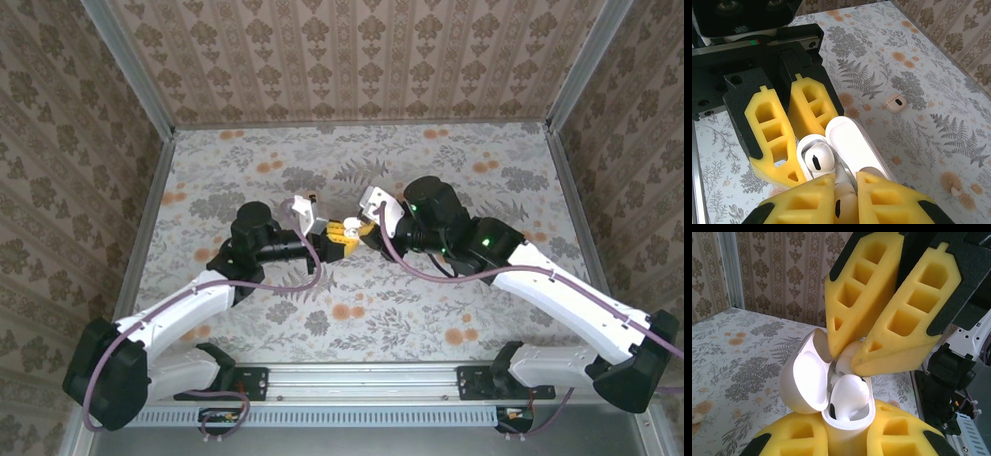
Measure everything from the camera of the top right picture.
1. Tell me if the charging case near [848, 144] is nearer to the camera than 7 centimeters.
No
2. Tell me if the point at [734, 66] is nearer to the camera than 6 centimeters.
No
3. Tell me if the point at [865, 57] is nearer to the camera than 40 centimeters.
No
4. Tell me if the point at [977, 130] is nearer to the camera than 30 centimeters.
No
5. Tell me if the point at [856, 211] is nearer to the camera than 3.4 centimeters.
No
6. Tell me if the point at [783, 141] is nearer to the camera than 5.3 centimeters.
No
